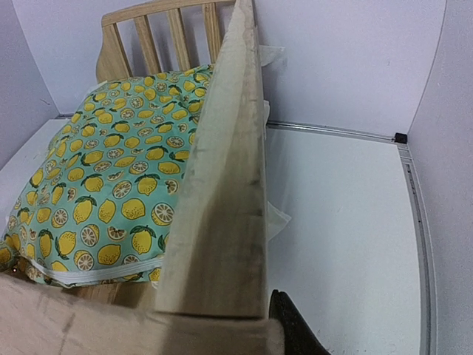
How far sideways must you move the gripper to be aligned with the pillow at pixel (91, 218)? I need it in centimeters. 13.3 cm to the left
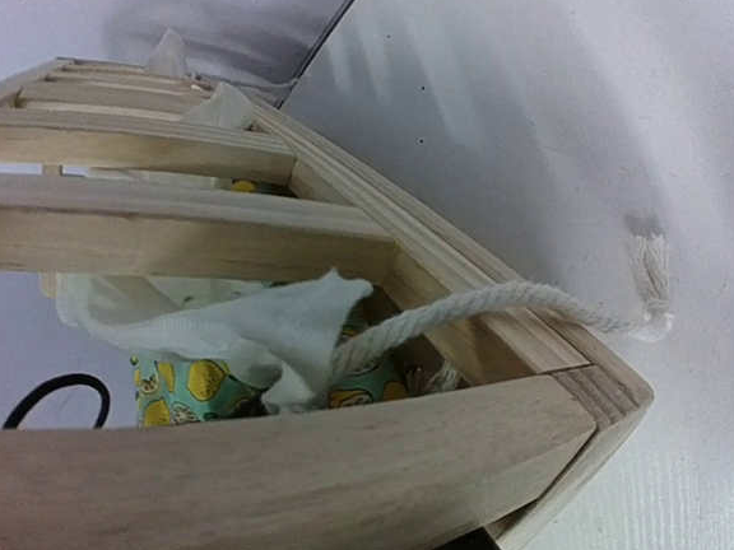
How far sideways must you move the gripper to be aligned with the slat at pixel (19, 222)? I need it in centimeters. 7.9 cm to the left
